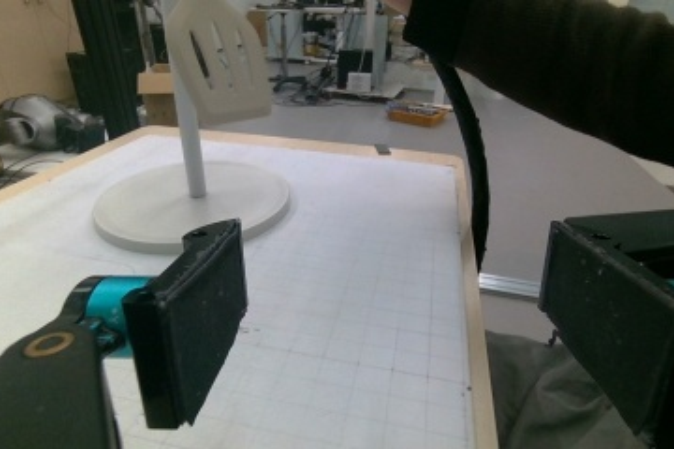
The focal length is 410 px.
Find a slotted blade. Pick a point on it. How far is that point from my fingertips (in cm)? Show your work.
Where the fingertips would meet: pixel (388, 251), depth ≈ 11.4 cm
Slotted blade: pixel (214, 45), depth ≈ 32.2 cm
Forward = object depth − fingertip depth = 32.2 − 11.4 = 20.8 cm
Right of the fingertips ≈ -12.1 cm
Down from the fingertips ≈ -15.0 cm
Distance = √(forward² + right² + down²) = √(20.8² + (-12.1)² + (-15.0)²) = 28.4 cm
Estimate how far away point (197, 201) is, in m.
0.446
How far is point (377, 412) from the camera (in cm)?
24.6
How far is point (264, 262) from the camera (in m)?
0.373
